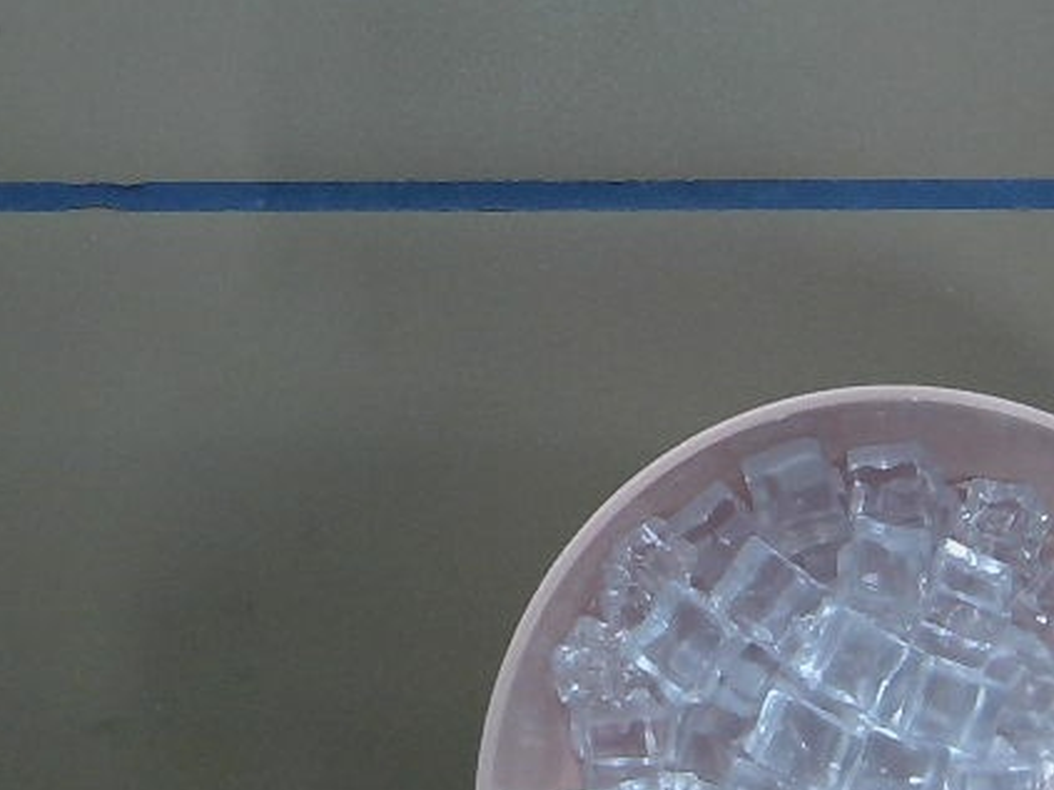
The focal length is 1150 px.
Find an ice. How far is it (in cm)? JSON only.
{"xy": [763, 591], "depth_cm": 31.3}
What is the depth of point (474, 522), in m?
0.37
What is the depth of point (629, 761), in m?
0.32
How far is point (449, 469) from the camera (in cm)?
37.3
